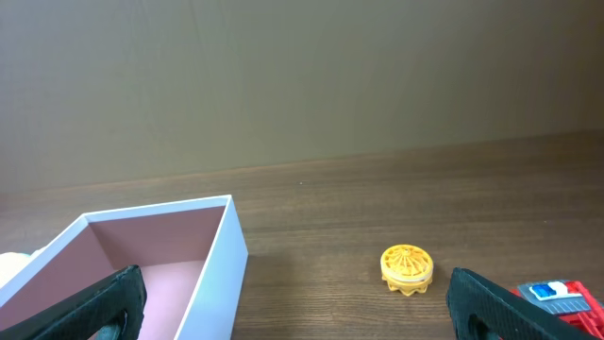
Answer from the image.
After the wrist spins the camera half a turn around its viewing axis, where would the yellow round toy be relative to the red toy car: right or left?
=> Right
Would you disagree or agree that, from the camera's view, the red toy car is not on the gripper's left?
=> Agree
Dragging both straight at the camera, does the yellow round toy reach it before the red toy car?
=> No
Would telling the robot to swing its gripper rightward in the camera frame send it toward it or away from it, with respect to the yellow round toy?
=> Toward it
